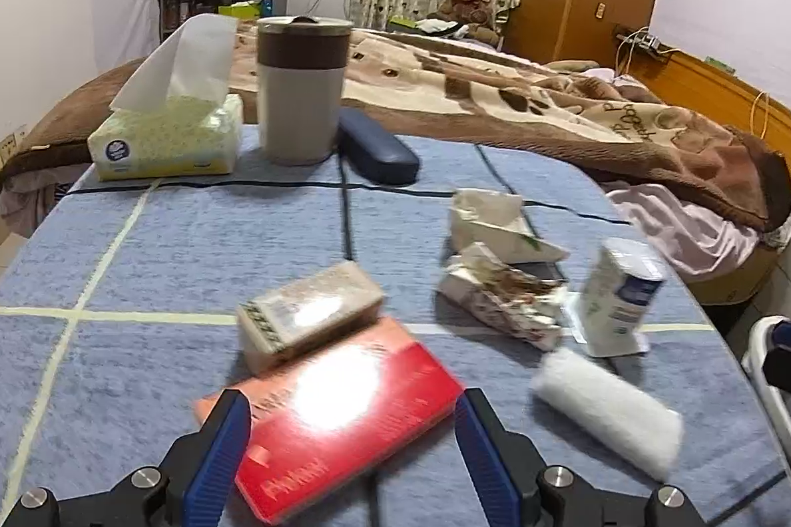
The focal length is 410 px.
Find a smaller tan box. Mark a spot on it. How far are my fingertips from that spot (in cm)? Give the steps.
Where the fingertips would meet: pixel (355, 396), depth ≈ 13.1 cm
Smaller tan box: pixel (310, 316), depth ≈ 18.9 cm
Forward = object depth - fingertip depth = 18.9 - 13.1 = 5.8 cm
Right of the fingertips ≈ -2.1 cm
Down from the fingertips ≈ -2.2 cm
Total distance = √(forward² + right² + down²) = √(5.8² + (-2.1)² + (-2.2)²) = 6.5 cm
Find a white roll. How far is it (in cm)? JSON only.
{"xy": [606, 412], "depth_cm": 17.7}
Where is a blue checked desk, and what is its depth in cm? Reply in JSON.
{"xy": [161, 249], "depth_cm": 25.9}
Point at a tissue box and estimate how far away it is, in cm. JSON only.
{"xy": [168, 138], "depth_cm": 30.9}
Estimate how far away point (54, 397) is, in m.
0.163
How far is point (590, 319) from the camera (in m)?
0.241
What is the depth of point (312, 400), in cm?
17.0
